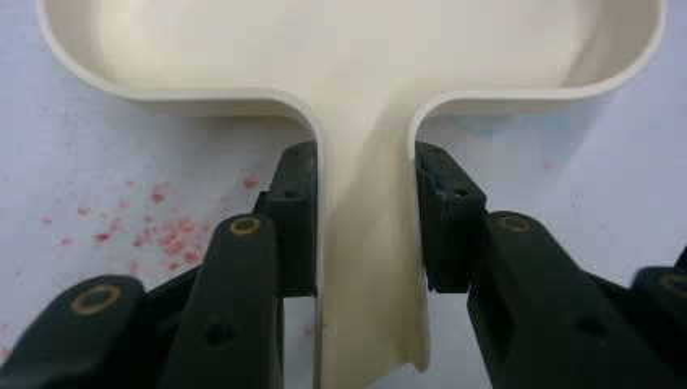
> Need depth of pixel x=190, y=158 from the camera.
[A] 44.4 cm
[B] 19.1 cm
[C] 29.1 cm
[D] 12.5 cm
D
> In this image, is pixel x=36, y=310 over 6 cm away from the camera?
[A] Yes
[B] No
A
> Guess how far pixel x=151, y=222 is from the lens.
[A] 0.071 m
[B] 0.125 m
B
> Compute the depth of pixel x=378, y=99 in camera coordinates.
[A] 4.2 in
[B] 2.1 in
A
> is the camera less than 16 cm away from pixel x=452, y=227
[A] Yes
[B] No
A
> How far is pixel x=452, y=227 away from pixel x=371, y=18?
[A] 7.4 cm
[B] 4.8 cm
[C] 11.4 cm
A
